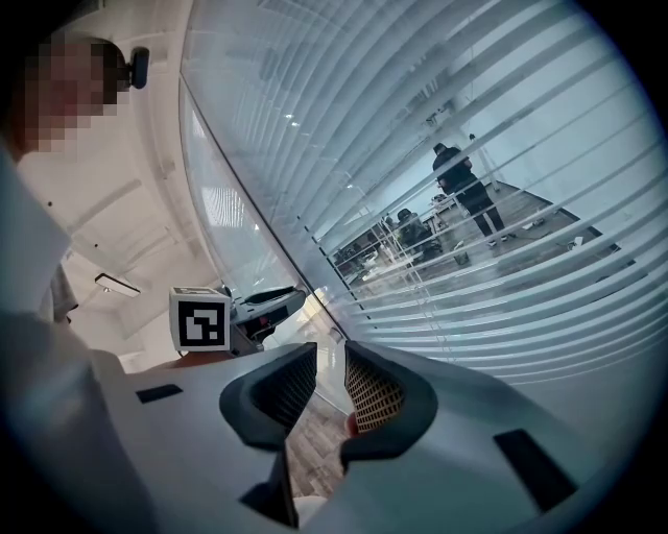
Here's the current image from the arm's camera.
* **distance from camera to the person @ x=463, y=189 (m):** 0.09
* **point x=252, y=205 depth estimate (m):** 0.27
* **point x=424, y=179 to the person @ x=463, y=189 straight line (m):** 0.03
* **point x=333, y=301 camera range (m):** 0.27
